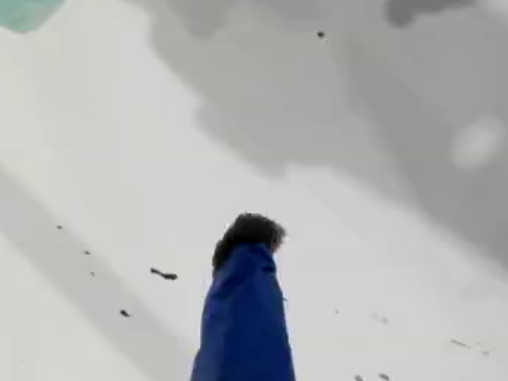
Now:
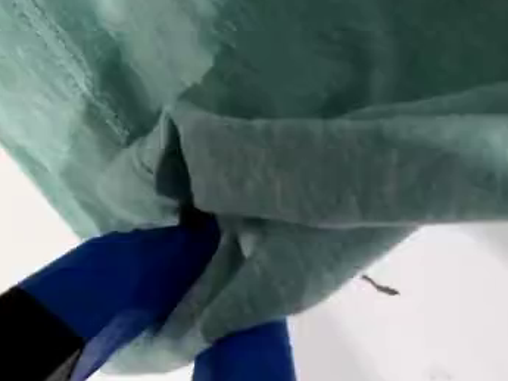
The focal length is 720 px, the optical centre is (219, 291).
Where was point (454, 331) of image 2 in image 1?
[193, 276]
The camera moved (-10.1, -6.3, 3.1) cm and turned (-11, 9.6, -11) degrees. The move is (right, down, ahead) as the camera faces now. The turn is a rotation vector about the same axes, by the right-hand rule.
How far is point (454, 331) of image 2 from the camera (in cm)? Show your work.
In image 1: (193, 276)
Lens distortion: small
With the camera's turn undone = (193, 276) rotated by (11, -9.6, 11) degrees = (86, 117)
Disparity in x = 86 - 454 = -368 px
Pixels from centre = 86 - 219 = -133 px
Depth = (focal length * move right - pixels from centre * move ahead) / disparity = (720 * (-10.1) - (-133) * 3.1) / (-368) = (-7272 - (-412.3)) / (-368) = -6859.7 / (-368) = 18.6 cm
